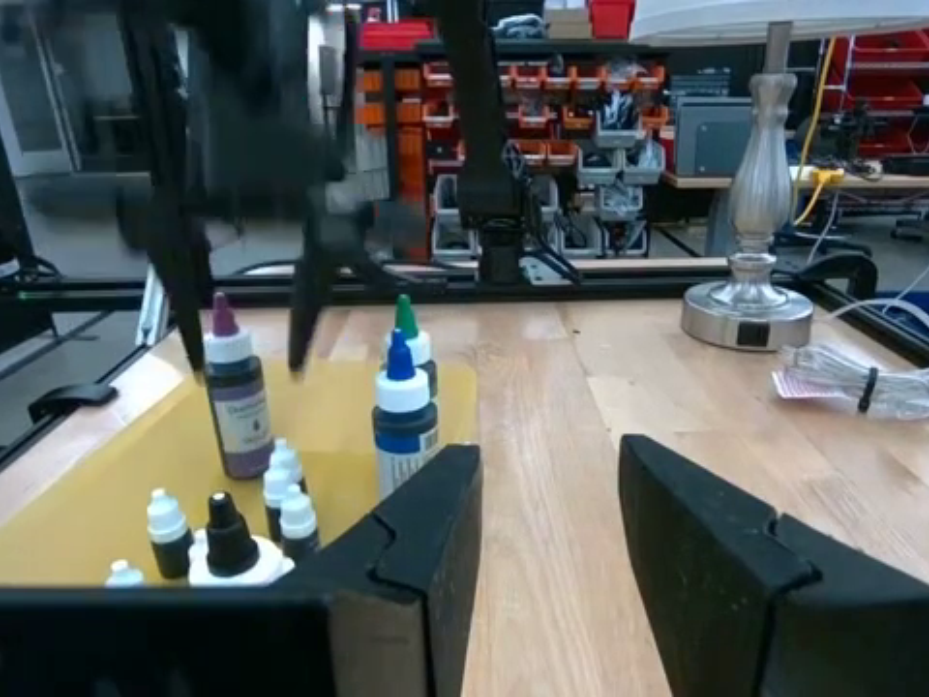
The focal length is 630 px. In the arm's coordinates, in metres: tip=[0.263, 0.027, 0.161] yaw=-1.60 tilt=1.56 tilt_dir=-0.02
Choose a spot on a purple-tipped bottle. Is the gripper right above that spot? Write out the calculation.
Purple-tipped bottle: pixel (237, 397)
Going straight down, the gripper lands: below the picture
Error right in the picture ≈ -0.169 m
Error up in the picture ≈ 0.246 m
Picture right, in the arm's axes = (cos(yaw), sin(yaw)) = (cos(-1.60), sin(-1.60)) = (-0.029, -1.000)
Picture up, in the arm's axes = (-sin(yaw), cos(yaw)) = (1.000, -0.029)
Move = error right × picture right + error up × picture up = -0.169 × (-0.029, -1.000) + 0.246 × (1.000, -0.029) = (0.251, 0.162) m
Goal = tip + move = (0.263, 0.027) + (0.251, 0.162) = (0.514, 0.189) m
Distance to move = √(0.251² + 0.162²) = 0.299 m
Lined up (within 0.02 m)? 0.299 ≥ 0.02, so no
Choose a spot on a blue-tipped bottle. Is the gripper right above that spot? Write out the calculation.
Blue-tipped bottle: pixel (401, 419)
Going straight down, the gripper lands: below the picture
Error right in the picture ≈ -0.053 m
Error up in the picture ≈ 0.153 m
Picture right, in the arm's axes = (cos(yaw), sin(yaw)) = (cos(-1.60), sin(-1.60)) = (-0.029, -1.000)
Picture up, in the arm's axes = (-sin(yaw), cos(yaw)) = (1.000, -0.029)
Move = error right × picture right + error up × picture up = -0.053 × (-0.029, -1.000) + 0.153 × (1.000, -0.029) = (0.155, 0.049) m
Goal = tip + move = (0.263, 0.027) + (0.155, 0.049) = (0.418, 0.076) m
Distance to move = √(0.155² + 0.049²) = 0.163 m
Lined up (within 0.02 m)? 0.163 ≥ 0.02, so no
